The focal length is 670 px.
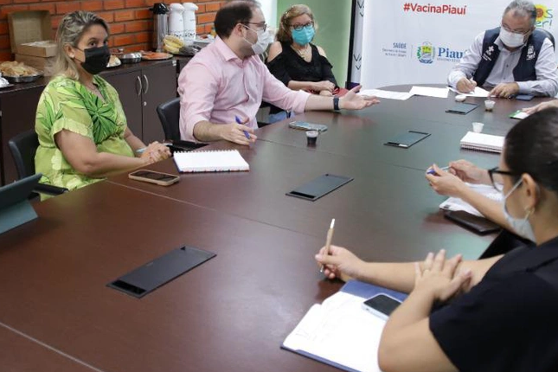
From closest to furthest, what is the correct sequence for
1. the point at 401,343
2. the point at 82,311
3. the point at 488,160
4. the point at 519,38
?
1. the point at 401,343
2. the point at 82,311
3. the point at 488,160
4. the point at 519,38

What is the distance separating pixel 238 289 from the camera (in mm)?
1713

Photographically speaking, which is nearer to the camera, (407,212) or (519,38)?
(407,212)

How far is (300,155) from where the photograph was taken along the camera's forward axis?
291 cm

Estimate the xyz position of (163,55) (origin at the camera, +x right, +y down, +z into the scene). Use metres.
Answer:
(-0.91, -1.03, 5.18)

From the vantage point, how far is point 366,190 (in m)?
2.50

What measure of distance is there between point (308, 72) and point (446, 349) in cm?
363

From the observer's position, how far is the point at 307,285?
68.9 inches

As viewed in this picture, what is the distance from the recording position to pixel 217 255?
190cm

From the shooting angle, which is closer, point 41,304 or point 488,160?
point 41,304

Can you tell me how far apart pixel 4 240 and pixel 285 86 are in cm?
256

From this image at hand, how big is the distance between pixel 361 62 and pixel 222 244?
4.68m

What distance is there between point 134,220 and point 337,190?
770 mm

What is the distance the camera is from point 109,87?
3056mm

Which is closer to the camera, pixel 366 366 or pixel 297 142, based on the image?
pixel 366 366

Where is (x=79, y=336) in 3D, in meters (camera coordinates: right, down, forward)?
(-0.44, 0.33, 1.47)

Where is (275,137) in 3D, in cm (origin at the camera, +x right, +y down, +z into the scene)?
(-2, -23, 319)

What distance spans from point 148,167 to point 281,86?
1.44m

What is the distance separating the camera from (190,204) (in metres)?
2.28

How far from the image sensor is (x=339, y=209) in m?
2.29

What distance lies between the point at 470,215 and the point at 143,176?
3.87 feet

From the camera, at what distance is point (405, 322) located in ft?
4.58

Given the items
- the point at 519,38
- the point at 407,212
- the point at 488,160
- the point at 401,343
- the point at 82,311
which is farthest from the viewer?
the point at 519,38
